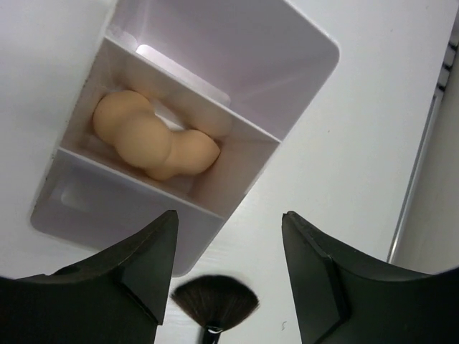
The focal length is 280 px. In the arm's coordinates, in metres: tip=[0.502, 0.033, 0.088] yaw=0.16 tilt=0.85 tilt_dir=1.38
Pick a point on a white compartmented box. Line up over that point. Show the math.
White compartmented box: at (290, 54)
Going straight down, the gripper lands at: (217, 209)
Gap right in the image ≈ 0.032 m
Gap up in the image ≈ 0.085 m
Image right, in the arm's axes = (cos(yaw), sin(yaw)) = (cos(0.16), sin(0.16)) = (0.987, 0.159)
Image up, in the arm's axes = (-sin(yaw), cos(yaw)) = (-0.159, 0.987)
Move = gap right · image right + gap up · image up = 0.032 · (0.987, 0.159) + 0.085 · (-0.159, 0.987) = (0.018, 0.089) m
New position = tip + move = (0.502, 0.033) + (0.018, 0.089) = (0.520, 0.122) m
Length of the move = √(0.018² + 0.089²) = 0.091 m
Lined up already (within 0.02 m)? 0.091 ≥ 0.02, so no
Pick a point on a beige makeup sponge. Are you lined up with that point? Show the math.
Beige makeup sponge: at (147, 140)
Going straight down, the gripper lands at: (217, 209)
Gap right in the image ≈ -0.038 m
Gap up in the image ≈ 0.041 m
Image right, in the arm's axes = (cos(yaw), sin(yaw)) = (cos(0.16), sin(0.16)) = (0.987, 0.159)
Image up, in the arm's axes = (-sin(yaw), cos(yaw)) = (-0.159, 0.987)
Move = gap right · image right + gap up · image up = -0.038 · (0.987, 0.159) + 0.041 · (-0.159, 0.987) = (-0.044, 0.034) m
New position = tip + move = (0.502, 0.033) + (-0.044, 0.034) = (0.458, 0.067) m
Length of the move = √((-0.044)² + 0.034²) = 0.056 m
Lined up (within 0.02 m)? 0.056 ≥ 0.02, so no
